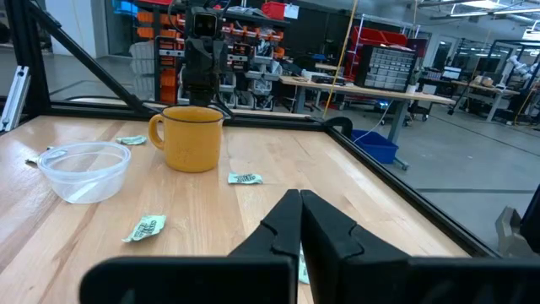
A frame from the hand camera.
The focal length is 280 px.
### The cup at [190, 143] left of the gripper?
Yes

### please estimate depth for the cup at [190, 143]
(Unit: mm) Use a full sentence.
From where the picture was taken, the cup at [190, 143] is about 458 millimeters away.

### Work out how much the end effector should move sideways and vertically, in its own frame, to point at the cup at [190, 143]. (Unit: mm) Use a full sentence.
It's 147 millimeters to the left and 88 millimeters down in the gripper's frame.

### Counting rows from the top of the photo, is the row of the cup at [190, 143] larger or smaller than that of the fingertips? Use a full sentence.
The row number is smaller for the cup at [190, 143].

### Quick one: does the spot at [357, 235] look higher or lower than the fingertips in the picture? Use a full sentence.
In the picture, the spot at [357, 235] appears lower than the fingertips.

